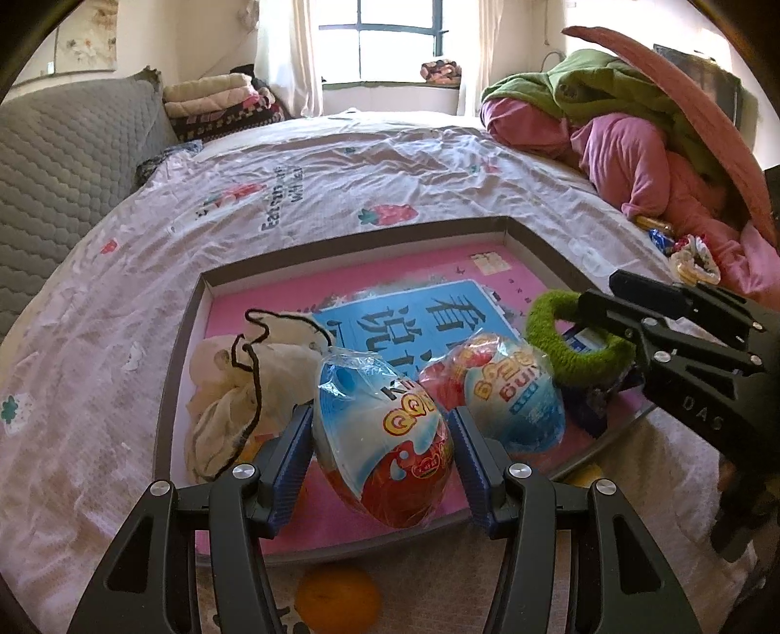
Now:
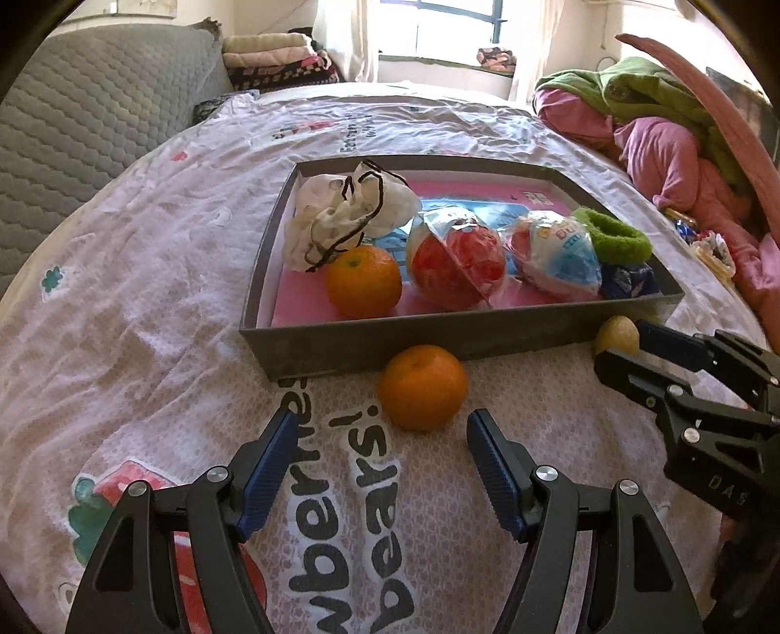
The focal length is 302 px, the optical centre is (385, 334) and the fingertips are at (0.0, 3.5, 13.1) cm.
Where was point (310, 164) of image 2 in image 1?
[218, 272]
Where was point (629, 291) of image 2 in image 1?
[603, 414]
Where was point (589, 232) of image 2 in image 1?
[550, 356]
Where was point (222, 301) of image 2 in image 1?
[144, 477]
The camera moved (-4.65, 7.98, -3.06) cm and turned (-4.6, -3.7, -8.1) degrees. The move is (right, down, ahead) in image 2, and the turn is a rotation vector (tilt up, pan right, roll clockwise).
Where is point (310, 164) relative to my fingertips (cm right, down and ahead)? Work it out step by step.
Match in image 1: (218, 272)
Lens distortion: too large to triangulate
Depth ≈ 26.5 cm
Right of the camera ≈ -7.6 cm
Down from the camera ≈ -17.3 cm
Offset = (right, down, depth) - fingertips = (-7.6, -17.3, 26.5) - (0.0, 3.5, 13.1) = (-7.6, -20.8, 13.4) cm
Is that point where the fingertips would close? no
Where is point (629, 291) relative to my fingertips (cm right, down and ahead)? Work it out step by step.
Match in image 1: (603, 414)
Lens distortion: too large to triangulate
Depth ≈ 15.3 cm
Right of the camera ≈ 16.5 cm
Down from the camera ≈ -2.9 cm
Offset = (right, down, depth) - fingertips = (16.5, -2.9, 15.3) - (0.0, 3.5, 13.1) = (16.5, -6.4, 2.2) cm
Is that point where the fingertips would close? no
